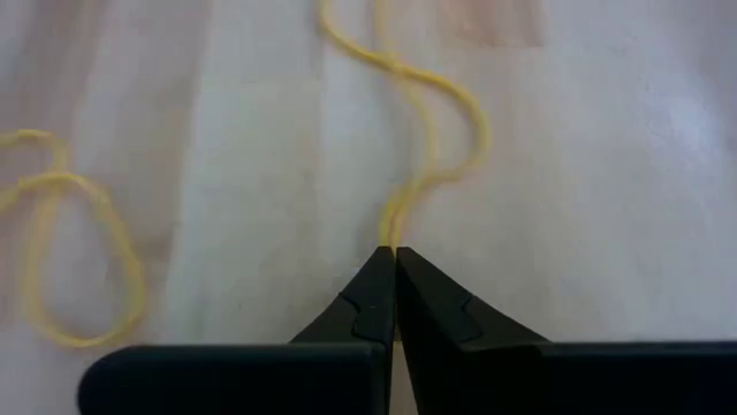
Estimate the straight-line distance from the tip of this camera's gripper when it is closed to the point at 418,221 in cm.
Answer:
1.5

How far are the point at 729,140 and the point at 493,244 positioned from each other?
0.295ft

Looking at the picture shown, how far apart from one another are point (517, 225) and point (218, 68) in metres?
0.116

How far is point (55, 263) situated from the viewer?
0.113 m

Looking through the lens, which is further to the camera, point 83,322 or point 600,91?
point 600,91

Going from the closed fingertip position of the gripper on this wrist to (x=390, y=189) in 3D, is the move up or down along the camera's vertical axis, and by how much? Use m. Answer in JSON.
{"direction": "up", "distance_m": 0.023}

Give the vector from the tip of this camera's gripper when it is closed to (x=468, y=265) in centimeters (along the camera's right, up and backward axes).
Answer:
(1.9, 0.1, -0.1)

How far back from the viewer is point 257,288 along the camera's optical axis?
4.32 inches

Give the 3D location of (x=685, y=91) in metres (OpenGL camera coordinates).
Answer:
(0.112, 0.040, -0.130)

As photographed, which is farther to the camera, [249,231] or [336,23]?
[336,23]

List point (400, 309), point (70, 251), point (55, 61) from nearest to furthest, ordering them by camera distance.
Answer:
point (400, 309), point (70, 251), point (55, 61)

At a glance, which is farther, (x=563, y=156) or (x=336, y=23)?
(x=336, y=23)

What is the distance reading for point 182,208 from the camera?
11.8 cm

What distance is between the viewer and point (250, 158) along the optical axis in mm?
124

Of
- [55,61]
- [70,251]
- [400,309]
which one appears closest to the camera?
[400,309]

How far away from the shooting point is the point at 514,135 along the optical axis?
125 millimetres

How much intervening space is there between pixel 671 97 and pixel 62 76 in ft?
0.716

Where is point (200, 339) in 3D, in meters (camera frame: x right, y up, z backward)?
(-0.047, -0.038, -0.106)

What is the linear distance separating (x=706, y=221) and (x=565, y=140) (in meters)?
0.047

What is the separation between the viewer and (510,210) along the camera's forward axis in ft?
0.379

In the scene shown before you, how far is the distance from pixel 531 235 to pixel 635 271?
0.031m

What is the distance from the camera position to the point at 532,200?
0.382ft

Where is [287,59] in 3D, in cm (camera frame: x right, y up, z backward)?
(-2.9, 5.3, -13.7)

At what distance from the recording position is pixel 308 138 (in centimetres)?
12.6

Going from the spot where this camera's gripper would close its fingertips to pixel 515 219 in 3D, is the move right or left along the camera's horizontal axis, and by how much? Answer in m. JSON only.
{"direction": "right", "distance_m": 0.035}

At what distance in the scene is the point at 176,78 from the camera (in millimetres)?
134

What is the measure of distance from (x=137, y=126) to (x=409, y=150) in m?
0.093
